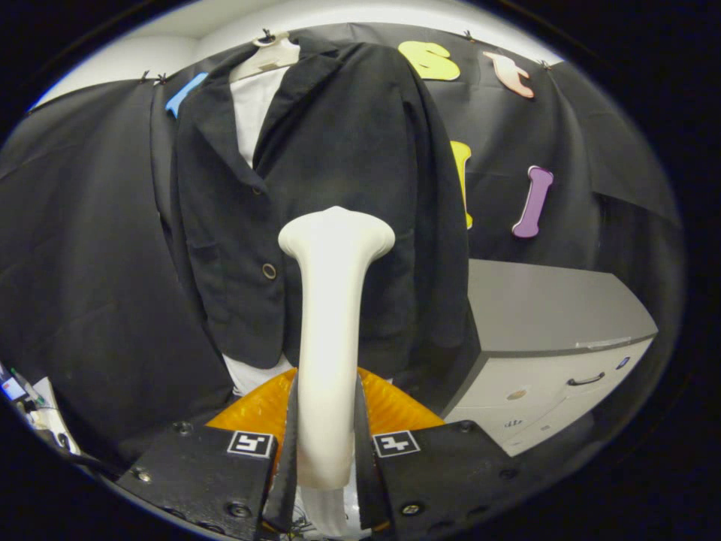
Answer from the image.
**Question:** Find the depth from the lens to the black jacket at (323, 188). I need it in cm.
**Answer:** About 24.8 cm from the camera.

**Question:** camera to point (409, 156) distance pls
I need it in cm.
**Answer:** It's 23.9 cm away.

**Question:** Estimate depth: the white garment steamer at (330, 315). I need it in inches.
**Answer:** It's 4.9 in away.

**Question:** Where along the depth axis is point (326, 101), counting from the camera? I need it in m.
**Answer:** Maybe 0.213 m.

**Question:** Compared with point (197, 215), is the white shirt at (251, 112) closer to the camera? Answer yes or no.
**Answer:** yes

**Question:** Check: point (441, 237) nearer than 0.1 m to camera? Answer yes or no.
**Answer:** no

